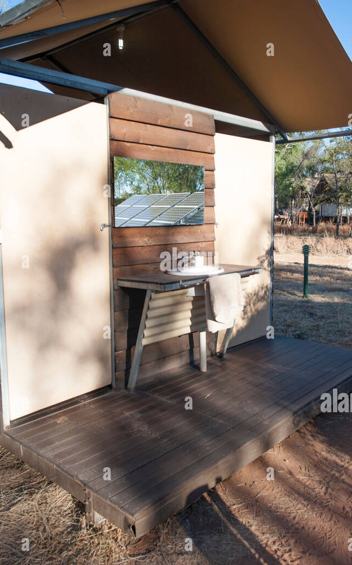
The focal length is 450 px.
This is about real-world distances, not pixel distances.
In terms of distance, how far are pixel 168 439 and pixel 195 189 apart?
2.05m

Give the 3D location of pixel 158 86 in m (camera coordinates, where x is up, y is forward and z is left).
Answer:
(1.69, 3.88, 0.15)

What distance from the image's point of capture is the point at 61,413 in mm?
2883

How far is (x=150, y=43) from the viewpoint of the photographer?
3.52 metres

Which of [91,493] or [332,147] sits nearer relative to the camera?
[91,493]

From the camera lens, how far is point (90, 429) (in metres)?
2.66

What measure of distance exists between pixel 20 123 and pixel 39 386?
1.58 m

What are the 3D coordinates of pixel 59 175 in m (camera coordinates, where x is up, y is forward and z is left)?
(0.67, 2.82, 0.73)

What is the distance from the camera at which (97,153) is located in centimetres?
303

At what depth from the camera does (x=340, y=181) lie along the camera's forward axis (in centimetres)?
1745

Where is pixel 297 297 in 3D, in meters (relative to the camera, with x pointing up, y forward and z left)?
(-0.26, 7.69, -2.10)

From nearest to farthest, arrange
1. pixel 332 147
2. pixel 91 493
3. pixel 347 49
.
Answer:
pixel 91 493 → pixel 347 49 → pixel 332 147

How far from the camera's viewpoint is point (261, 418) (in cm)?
281

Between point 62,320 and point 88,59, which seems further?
point 88,59

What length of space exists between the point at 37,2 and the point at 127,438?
2131mm

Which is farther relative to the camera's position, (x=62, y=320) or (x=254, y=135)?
(x=254, y=135)

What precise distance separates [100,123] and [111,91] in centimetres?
24

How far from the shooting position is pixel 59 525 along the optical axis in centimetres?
212

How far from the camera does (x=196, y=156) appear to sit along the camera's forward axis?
3.69 meters

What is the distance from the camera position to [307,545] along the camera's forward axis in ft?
6.55

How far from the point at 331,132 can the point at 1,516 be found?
4218 mm

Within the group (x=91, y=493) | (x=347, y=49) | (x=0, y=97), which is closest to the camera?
(x=91, y=493)

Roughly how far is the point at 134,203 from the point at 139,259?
0.41 metres
